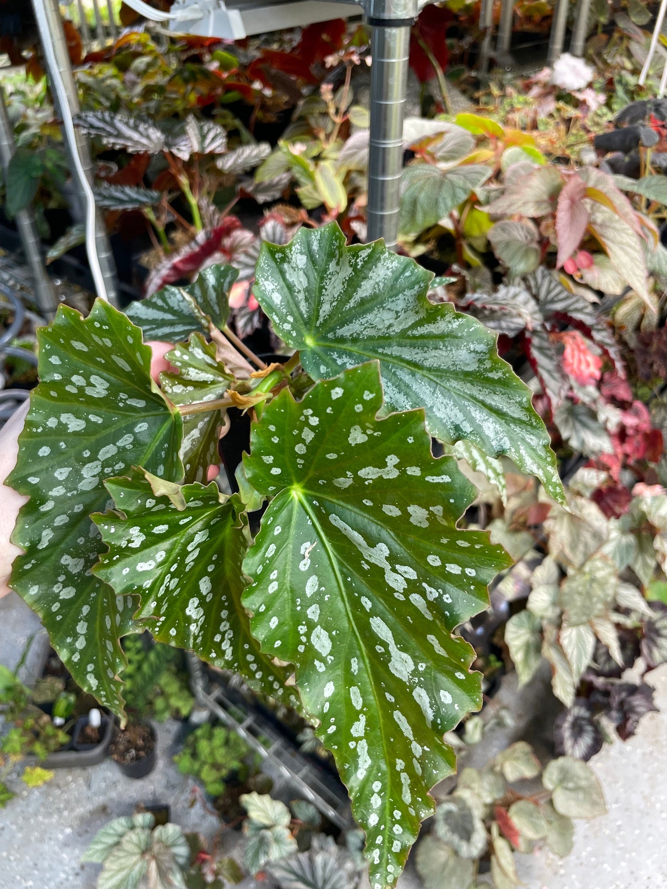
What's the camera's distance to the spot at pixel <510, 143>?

Roughly 36.8 in.

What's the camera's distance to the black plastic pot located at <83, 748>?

Roughly 37.8 in.

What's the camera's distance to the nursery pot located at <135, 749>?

Roughly 37.8 in.

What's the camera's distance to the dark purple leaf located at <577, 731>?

Roughly 36.2 in.

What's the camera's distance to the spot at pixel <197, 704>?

Roughly 39.3 in.

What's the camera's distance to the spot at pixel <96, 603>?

Roughly 22.4 in.

